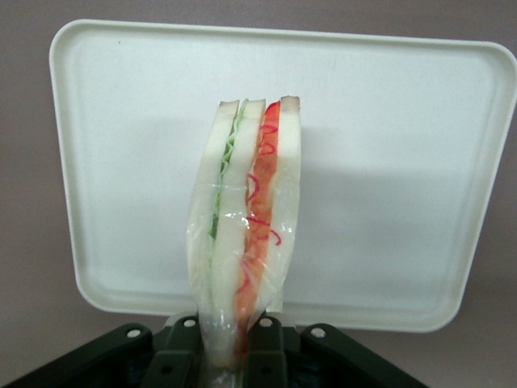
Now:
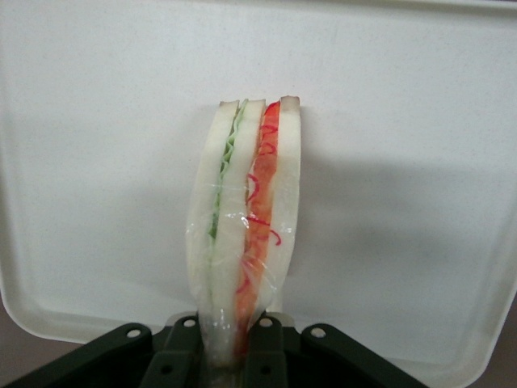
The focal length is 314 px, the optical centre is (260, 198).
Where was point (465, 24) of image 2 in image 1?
[426, 55]
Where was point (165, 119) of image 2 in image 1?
[208, 130]
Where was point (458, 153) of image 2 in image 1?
[427, 146]
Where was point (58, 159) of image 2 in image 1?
[123, 164]
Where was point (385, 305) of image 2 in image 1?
[381, 266]
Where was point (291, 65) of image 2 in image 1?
[303, 86]
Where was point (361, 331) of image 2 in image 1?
[363, 288]
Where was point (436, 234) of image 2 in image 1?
[416, 207]
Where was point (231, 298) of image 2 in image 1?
moved
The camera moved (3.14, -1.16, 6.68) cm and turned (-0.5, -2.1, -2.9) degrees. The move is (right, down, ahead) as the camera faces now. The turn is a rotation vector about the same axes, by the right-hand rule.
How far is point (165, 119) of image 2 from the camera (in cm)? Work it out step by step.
In image 1: (208, 130)
Lens distortion: small
Without the rotation = (208, 130) rotated by (0.5, 2.1, 2.9) degrees = (223, 125)
Disparity in x = 223 - 165 = 58 px
Pixels from centre = 223 - 260 = -37 px
Depth = (focal length * move right - pixels from centre * move ahead) / disparity = (314 * 3.14 - (-37) * 6.68) / 58 = (985.96 - (-247.16)) / 58 = 1233.12 / 58 = 21.3 cm
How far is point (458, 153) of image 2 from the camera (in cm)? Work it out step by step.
In image 1: (427, 146)
Lens distortion: small
Without the rotation = (427, 146) rotated by (0.5, 2.1, 2.9) degrees = (445, 151)
Disparity in x = 445 - 458 = -13 px
Pixels from centre = 445 - 260 = 185 px
Depth = (focal length * move right - pixels from centre * move ahead) / disparity = (314 * 3.14 - 185 * 6.68) / (-13) = (985.96 - 1235.8) / (-13) = -249.84 / (-13) = 19.2 cm
